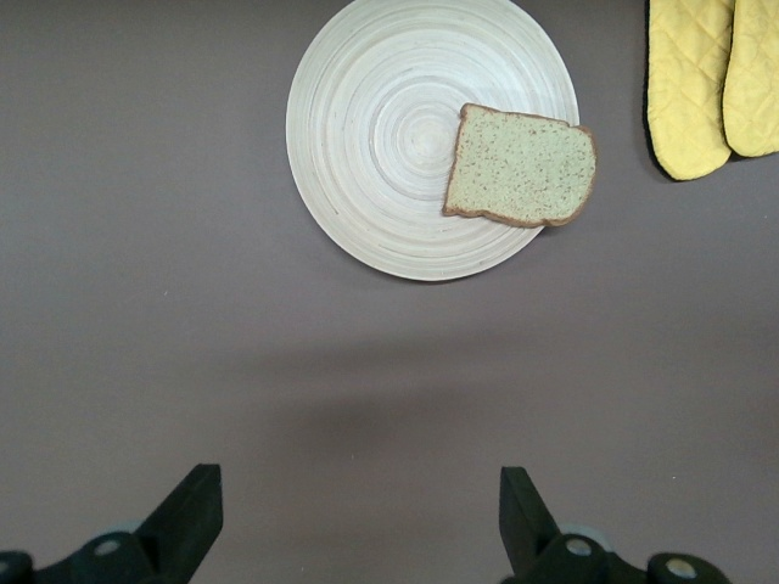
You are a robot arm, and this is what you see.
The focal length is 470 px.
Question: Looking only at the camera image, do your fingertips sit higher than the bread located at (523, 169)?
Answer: No.

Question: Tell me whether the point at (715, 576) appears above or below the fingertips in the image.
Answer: Below.

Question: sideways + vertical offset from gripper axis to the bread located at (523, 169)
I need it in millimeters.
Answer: Right: 143 millimeters / up: 164 millimeters.

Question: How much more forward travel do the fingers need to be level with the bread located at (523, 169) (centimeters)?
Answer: 33 centimeters.

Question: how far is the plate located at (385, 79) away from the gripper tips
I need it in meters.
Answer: 0.44 meters.

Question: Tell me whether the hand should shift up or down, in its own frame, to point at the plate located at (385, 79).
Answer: Up.

